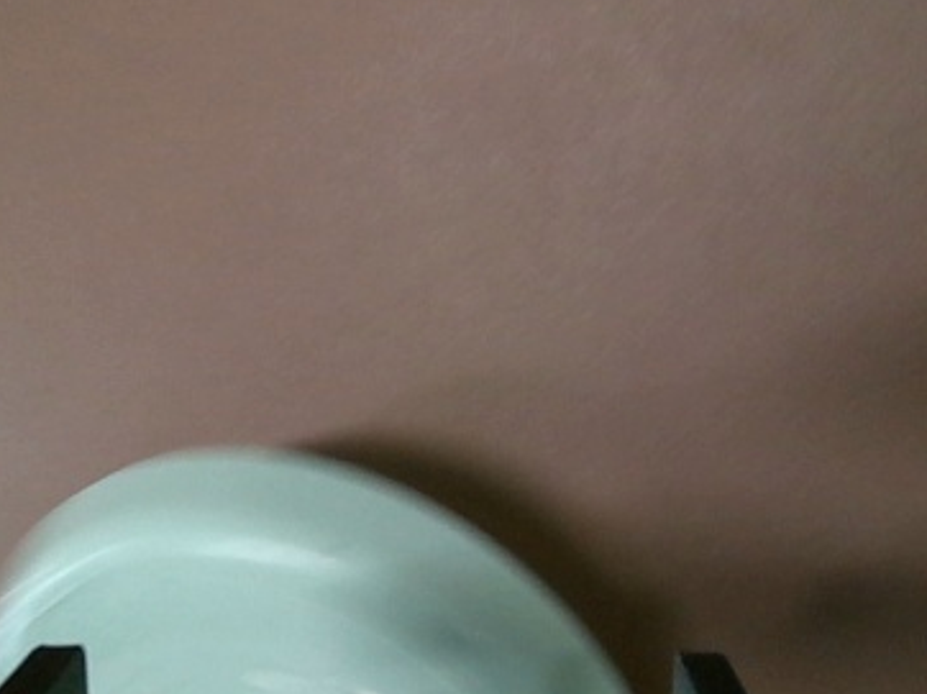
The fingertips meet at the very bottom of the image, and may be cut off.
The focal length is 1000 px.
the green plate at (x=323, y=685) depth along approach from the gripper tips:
0.072 m
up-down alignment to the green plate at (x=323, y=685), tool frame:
down by 0.038 m
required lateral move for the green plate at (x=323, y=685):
left
